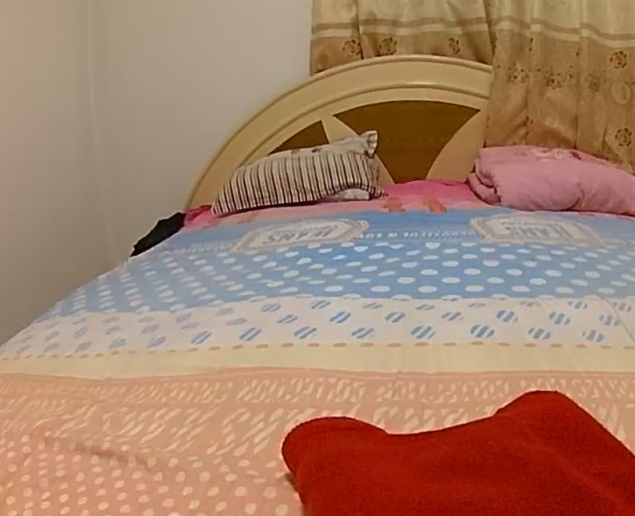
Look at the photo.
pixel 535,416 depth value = 29.9cm
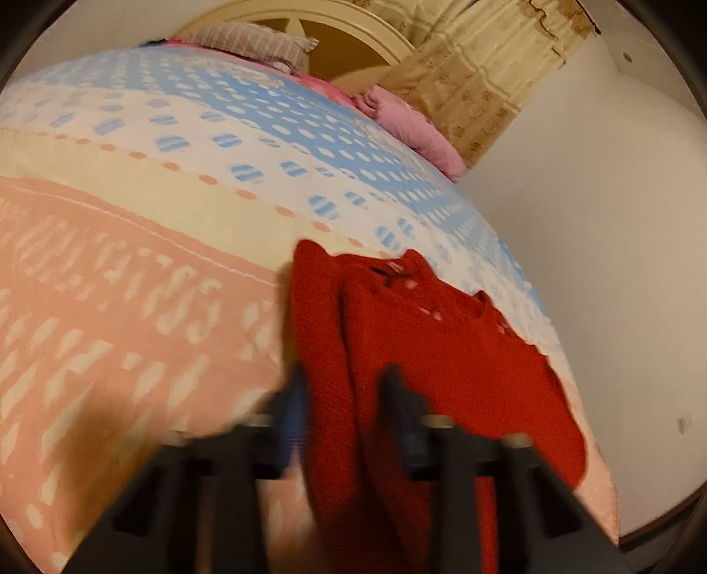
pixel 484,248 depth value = 55.6cm
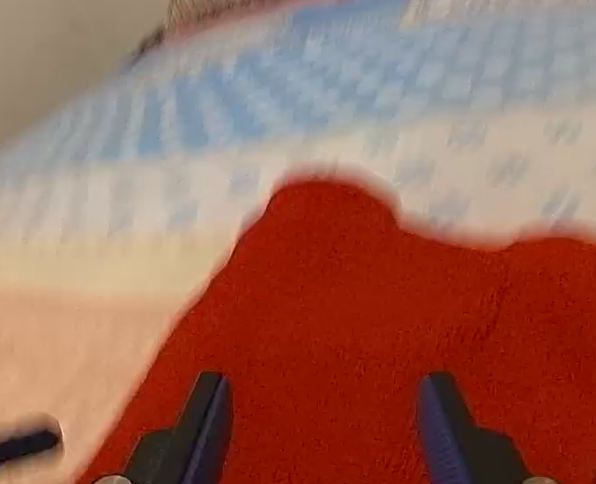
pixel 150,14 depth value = 205.0cm
